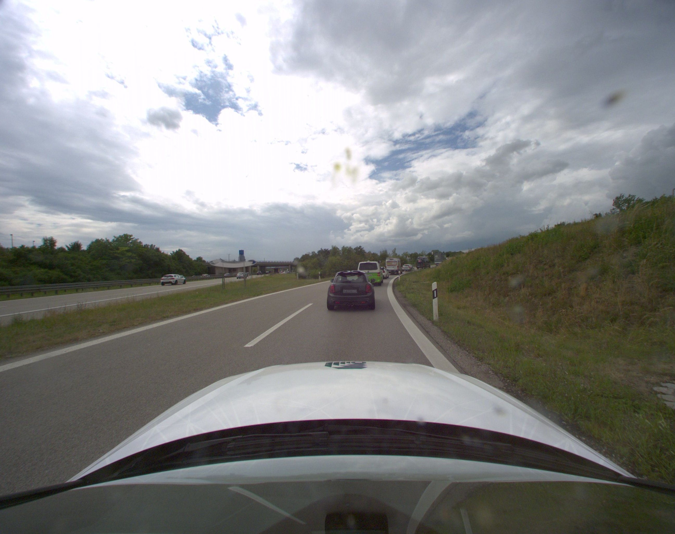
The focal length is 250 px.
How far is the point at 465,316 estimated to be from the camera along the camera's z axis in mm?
7377

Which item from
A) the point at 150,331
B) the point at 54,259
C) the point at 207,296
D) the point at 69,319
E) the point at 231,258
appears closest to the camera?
the point at 150,331

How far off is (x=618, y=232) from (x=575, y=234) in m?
2.10

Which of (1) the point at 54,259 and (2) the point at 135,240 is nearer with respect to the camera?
(1) the point at 54,259

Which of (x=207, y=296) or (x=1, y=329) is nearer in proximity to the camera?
(x=1, y=329)

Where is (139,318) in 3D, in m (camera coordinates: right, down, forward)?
(-6.76, 1.73, 8.41)

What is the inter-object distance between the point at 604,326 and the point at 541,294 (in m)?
3.33

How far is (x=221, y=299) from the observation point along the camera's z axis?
12924 millimetres

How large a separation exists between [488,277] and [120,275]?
7274 cm

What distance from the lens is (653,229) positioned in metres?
7.23

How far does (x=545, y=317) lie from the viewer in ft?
21.6

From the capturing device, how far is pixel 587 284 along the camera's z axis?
7159 mm

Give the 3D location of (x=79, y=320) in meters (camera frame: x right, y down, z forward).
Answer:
(-7.99, 1.65, 7.69)

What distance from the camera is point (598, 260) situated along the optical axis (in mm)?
7813

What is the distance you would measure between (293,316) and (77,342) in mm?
4936

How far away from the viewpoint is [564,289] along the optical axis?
7.79 meters

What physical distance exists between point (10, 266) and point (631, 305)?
65.1m

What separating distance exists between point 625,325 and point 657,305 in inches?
25.5

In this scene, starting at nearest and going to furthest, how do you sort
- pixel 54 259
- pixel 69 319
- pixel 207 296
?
pixel 69 319 → pixel 207 296 → pixel 54 259

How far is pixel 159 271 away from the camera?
7103cm

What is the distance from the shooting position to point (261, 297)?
13745 mm

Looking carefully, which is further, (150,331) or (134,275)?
(134,275)

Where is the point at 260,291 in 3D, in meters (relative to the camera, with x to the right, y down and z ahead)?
(-5.72, 1.78, 17.61)
